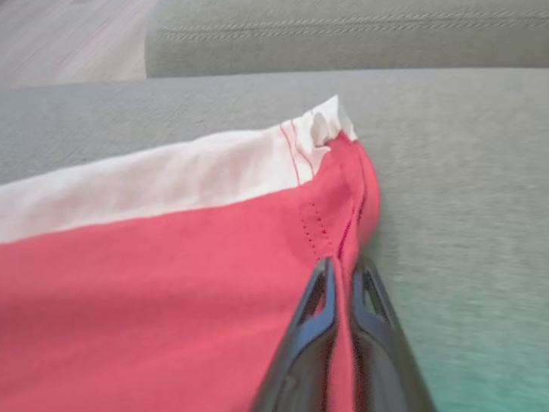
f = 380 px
nearer of the surface at x=515, y=134 and the surface at x=425, y=47 ... surface at x=515, y=134
farther-by the surface at x=33, y=160 vs the surface at x=461, y=94 (centimeters) ... 4.9
the surface at x=216, y=43 distance from lens (centimeters) ... 36.8
the surface at x=425, y=47 distance from the surface at x=216, y=43 (centimeters) ... 18.8
shallower of the surface at x=338, y=29 and the surface at x=26, y=33 ... surface at x=338, y=29
